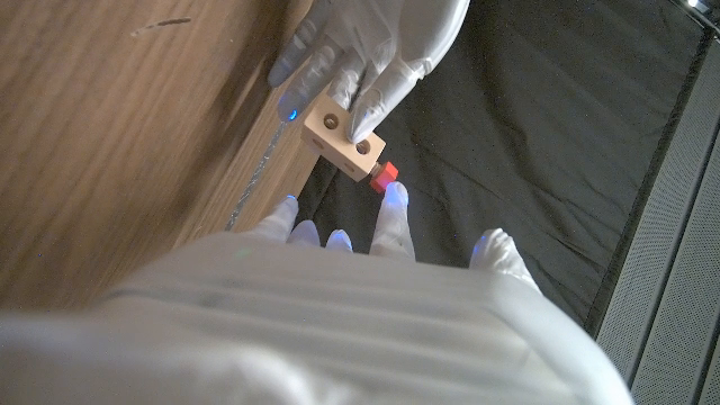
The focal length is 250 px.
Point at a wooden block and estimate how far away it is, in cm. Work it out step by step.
Pixel: (353, 158)
Edges: (309, 114), (373, 165)
Span in pixels = √((373 − 309)² + (165 − 114)²) = 82 px
Real span ≈ 6.1 cm
Distance from the camera = focal length × real span ÷ span in pixels = 250 × 6.1 ÷ 82 = 18.6 cm
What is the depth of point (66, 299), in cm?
16.4
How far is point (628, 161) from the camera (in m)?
0.686
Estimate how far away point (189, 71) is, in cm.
17.0
